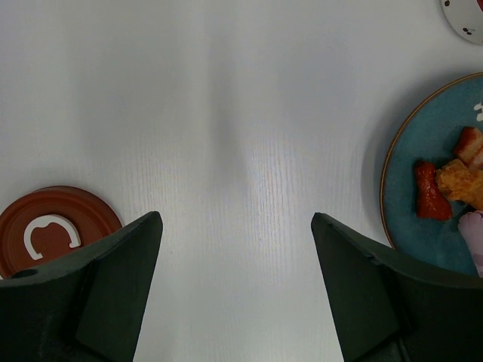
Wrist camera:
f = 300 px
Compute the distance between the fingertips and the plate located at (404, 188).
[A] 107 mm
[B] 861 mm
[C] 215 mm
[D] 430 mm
[C] 215 mm
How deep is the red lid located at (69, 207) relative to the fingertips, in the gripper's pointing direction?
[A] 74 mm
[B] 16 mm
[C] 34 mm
[A] 74 mm
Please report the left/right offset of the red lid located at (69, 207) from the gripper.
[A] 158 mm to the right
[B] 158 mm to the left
[B] 158 mm to the left
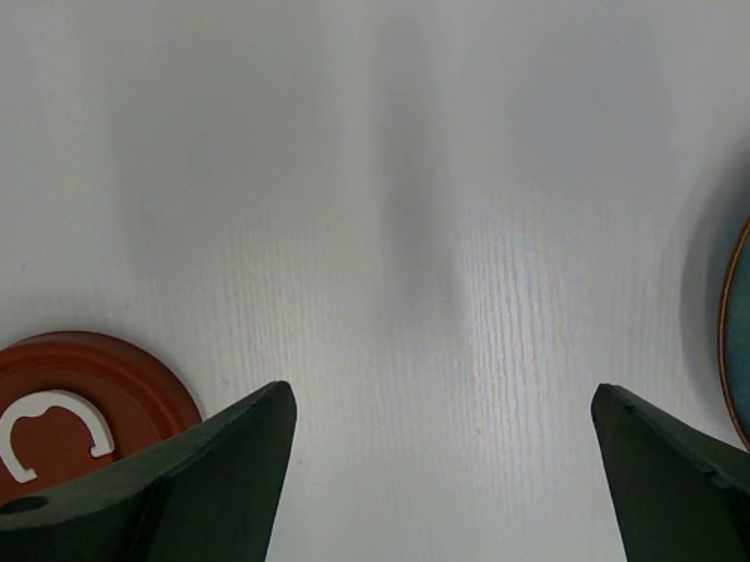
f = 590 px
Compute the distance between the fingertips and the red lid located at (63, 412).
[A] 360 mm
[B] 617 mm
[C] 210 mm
[C] 210 mm
